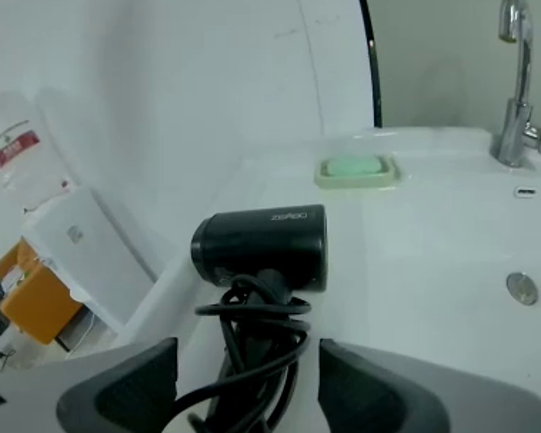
Distance of pixel (160, 216) from the lens?
[A] 1187 mm
[B] 693 mm
[C] 2031 mm
[D] 3476 mm
Answer:
[B]
Between pixel (217, 357) and pixel (243, 136), which is further from where the shot was taken?
[A] pixel (217, 357)
[B] pixel (243, 136)
Answer:
[B]
camera to pixel (416, 122) distance pls
[A] 434 mm
[B] 648 mm
Answer:
[A]
How far off is pixel (373, 52) from whoever took this picture?
[A] 380 mm
[B] 557 mm
Answer:
[A]
Find the distance between pixel (243, 232) and the camera.
[A] 310 mm
[B] 169 mm
Answer:
[B]
What's the camera depth reading for pixel (373, 257)?
[A] 466 mm
[B] 120 mm
[C] 919 mm
[D] 236 mm
Answer:
[D]
Work out how far pixel (217, 357) is from pixel (243, 136).
[A] 1824 mm
[B] 871 mm
[C] 199 mm
[D] 416 mm
Answer:
[D]
